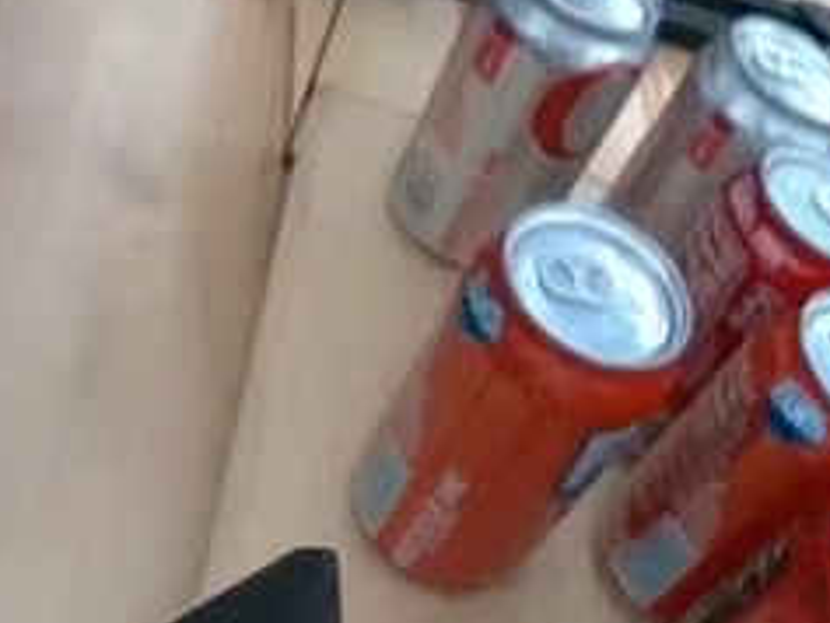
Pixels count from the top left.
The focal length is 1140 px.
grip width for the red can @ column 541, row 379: 2.3 in
